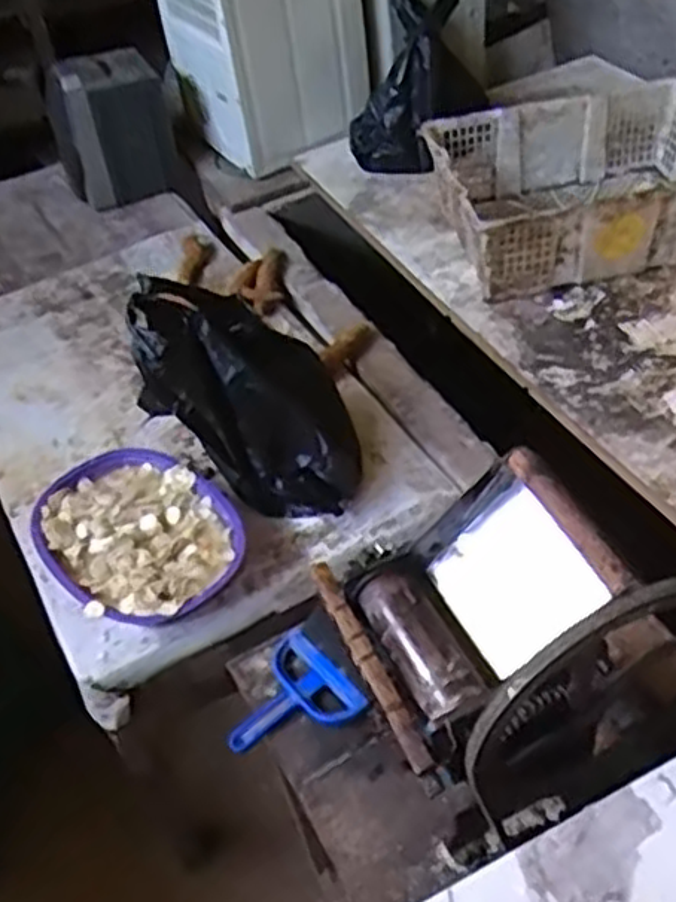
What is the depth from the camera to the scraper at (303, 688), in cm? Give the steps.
Opposite edges: (234, 753), (329, 657)
Actual span parallel to the image plane: about 15.0 cm
Span in pixels = sqrt((329 - 234)^2 + (753 - 657)^2) = 135 px
Focal length: about 910 px
Depth = focal length * actual span / span in pixels = 910 * 15.0 / 135 = 101.1 cm
